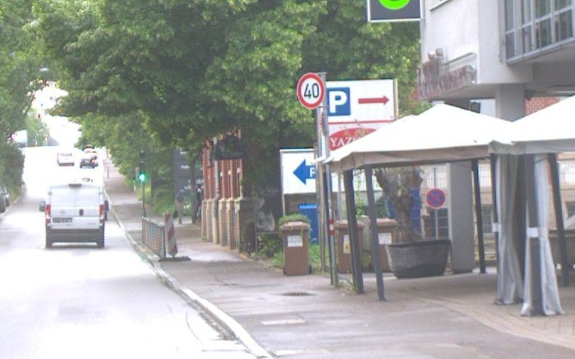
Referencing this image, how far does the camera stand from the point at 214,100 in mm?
62573

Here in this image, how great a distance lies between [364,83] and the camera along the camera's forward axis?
172ft

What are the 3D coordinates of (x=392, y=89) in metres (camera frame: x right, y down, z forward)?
(2.14, -1.82, 52.34)

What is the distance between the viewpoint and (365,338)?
27408mm

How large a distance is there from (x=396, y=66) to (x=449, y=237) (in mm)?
16126

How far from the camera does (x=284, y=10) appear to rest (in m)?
61.5

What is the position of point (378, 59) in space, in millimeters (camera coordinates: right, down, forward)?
(2180, -2838, 61536)

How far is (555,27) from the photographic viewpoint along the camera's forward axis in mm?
36545

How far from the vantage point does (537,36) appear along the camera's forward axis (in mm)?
37931

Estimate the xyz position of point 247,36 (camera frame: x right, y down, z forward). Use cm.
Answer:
(-96, -343, 6169)

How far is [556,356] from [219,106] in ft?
129

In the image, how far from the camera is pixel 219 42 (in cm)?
6236

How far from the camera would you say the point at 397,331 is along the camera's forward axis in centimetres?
2850

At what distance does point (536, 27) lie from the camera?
37991 millimetres
